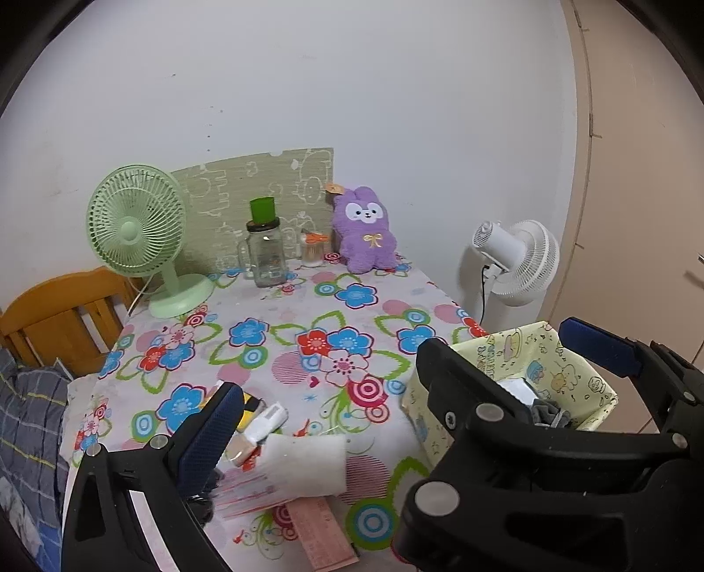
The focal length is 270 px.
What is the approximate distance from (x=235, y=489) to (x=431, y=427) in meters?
0.195

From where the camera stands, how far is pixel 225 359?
386 millimetres

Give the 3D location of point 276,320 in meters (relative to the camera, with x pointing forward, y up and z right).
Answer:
(0.469, -0.024, -0.139)

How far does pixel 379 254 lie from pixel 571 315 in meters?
1.035

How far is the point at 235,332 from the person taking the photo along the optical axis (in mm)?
442

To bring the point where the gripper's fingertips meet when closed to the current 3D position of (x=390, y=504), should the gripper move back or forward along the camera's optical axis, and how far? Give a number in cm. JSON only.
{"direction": "forward", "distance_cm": 8.3}

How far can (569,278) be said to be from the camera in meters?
0.958

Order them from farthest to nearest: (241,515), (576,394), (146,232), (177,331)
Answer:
(177,331), (146,232), (576,394), (241,515)

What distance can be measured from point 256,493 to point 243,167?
2.091 ft

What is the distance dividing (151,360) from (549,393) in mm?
621

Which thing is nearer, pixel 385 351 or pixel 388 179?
pixel 385 351

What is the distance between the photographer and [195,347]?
40.5 cm

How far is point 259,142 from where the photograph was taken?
1.716 feet

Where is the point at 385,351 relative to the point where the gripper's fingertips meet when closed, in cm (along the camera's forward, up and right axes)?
(27.2, -3.2, 4.6)

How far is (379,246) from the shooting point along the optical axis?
23.78 inches

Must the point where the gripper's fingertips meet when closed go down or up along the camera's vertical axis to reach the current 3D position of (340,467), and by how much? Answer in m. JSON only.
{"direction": "down", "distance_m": 0.120}

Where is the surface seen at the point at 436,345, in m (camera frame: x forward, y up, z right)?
(0.092, -0.013, 0.029)

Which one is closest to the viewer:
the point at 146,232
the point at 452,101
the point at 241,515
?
the point at 241,515

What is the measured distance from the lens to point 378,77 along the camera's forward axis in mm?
502

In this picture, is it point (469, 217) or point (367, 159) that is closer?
point (367, 159)

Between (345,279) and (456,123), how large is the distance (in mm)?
576

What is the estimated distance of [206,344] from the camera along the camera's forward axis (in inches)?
16.26

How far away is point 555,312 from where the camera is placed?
107.4 centimetres

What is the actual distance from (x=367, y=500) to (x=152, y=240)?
0.496m

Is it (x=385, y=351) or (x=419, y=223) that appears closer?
(x=385, y=351)

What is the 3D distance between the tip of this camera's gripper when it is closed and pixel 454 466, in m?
0.090

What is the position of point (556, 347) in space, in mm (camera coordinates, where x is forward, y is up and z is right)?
(268, -50, 252)
